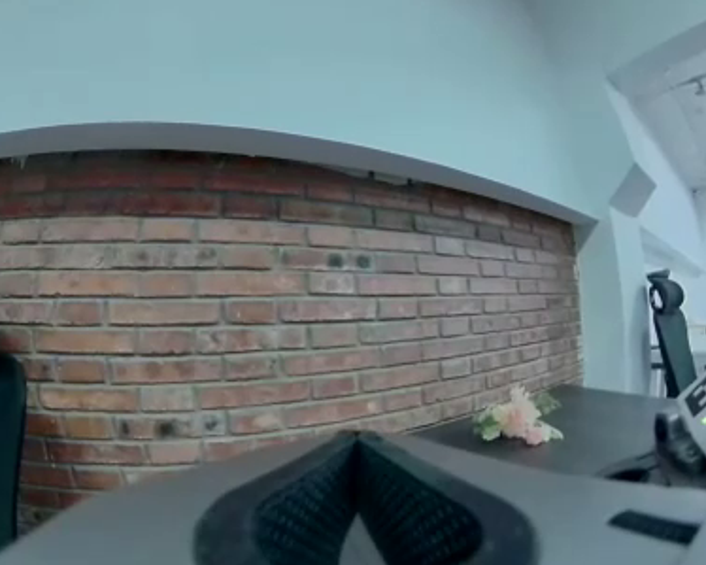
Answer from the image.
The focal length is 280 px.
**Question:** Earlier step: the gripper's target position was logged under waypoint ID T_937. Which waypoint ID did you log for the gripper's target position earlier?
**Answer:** The gripper's target position was logged under waypoint ID T_937.

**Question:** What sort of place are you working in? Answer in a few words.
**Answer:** An indoor, office-like room

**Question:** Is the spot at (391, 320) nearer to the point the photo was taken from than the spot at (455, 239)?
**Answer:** Yes

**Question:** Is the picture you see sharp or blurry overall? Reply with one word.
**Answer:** Blurry

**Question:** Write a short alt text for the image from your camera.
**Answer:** A wide-angle view past a dark gripper shows flowers on a table in front of an interior wall.

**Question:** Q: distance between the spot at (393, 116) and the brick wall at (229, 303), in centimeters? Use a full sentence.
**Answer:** Measured in 3D, the distance from the spot at (393, 116) to the brick wall at (229, 303) is 56 centimetres.

